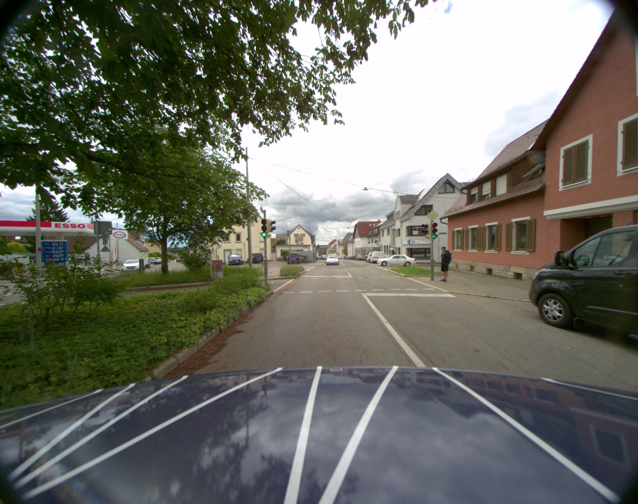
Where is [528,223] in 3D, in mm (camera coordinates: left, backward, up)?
(-10133, -10916, 1504)

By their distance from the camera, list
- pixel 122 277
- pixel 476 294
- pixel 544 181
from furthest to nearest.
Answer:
pixel 122 277 > pixel 544 181 > pixel 476 294

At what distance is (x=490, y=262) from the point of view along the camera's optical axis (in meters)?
13.7

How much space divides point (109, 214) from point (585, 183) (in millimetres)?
14263

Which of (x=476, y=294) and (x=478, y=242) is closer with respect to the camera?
(x=476, y=294)

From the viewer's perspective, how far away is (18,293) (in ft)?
13.0

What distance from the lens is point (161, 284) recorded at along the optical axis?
10638mm

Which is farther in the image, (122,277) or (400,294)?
(122,277)

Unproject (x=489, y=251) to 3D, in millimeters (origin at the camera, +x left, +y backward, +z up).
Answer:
(-10513, -13878, 158)

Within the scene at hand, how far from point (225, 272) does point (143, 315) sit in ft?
24.7

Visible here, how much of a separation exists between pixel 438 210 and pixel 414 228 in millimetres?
3628

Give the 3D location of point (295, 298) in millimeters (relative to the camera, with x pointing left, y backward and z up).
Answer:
(904, -8047, -1576)

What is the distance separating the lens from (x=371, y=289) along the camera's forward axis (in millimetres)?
9908

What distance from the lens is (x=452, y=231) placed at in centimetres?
1858

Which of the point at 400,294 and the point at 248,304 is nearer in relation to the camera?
the point at 248,304

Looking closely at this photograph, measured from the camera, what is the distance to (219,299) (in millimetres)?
5923

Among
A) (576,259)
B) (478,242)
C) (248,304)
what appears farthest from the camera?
(478,242)

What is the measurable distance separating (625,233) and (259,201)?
11619 millimetres

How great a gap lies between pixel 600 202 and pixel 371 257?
1184 inches

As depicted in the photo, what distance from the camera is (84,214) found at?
15.9 feet

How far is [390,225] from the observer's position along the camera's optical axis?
40933mm

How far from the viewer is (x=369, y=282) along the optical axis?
12.1 metres

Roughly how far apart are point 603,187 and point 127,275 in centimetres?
1978
